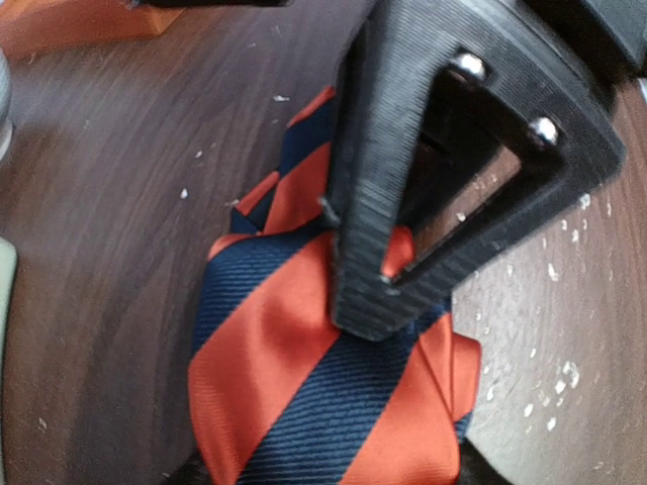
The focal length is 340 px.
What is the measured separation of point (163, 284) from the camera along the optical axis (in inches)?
4.93

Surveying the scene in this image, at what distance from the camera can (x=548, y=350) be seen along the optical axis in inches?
4.40

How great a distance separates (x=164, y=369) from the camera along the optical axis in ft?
0.37

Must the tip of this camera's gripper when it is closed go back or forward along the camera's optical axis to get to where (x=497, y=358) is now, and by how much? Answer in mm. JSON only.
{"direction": "forward", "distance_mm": 19}

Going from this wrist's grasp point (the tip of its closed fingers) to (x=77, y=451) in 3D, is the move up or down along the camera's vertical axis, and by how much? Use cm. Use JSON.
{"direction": "down", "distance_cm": 3.3}

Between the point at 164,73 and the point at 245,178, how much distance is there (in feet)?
0.34

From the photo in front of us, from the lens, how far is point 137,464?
10.0 cm

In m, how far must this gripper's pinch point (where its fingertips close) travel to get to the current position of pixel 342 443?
0.04

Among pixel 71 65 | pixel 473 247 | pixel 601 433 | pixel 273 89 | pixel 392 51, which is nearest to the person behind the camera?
pixel 392 51

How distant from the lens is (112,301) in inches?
4.85

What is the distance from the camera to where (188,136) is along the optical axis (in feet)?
0.49

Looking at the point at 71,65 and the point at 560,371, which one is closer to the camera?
the point at 560,371

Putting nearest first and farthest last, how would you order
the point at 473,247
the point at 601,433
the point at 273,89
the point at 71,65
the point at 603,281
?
the point at 473,247 < the point at 601,433 < the point at 603,281 < the point at 273,89 < the point at 71,65

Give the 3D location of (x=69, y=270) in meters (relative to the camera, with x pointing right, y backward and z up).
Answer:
(-0.126, -0.129, -0.008)

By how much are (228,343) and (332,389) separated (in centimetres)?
2.4

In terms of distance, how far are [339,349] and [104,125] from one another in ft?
0.61

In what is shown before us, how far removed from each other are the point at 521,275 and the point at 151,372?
0.15 meters

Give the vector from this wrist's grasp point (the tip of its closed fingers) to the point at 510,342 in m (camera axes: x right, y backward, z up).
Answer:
(0.066, -0.021, 0.018)

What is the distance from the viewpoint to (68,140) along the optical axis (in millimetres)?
157

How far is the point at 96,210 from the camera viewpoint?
139 millimetres

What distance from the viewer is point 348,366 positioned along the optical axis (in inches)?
2.75

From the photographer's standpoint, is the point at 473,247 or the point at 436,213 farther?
the point at 436,213

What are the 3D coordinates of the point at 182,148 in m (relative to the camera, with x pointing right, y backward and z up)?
(-0.073, -0.148, 0.051)

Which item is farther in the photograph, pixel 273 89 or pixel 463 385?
pixel 273 89

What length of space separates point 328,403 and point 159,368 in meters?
0.08

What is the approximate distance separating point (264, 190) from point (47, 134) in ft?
0.57

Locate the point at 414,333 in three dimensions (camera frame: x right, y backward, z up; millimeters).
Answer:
(19, -77, -19)
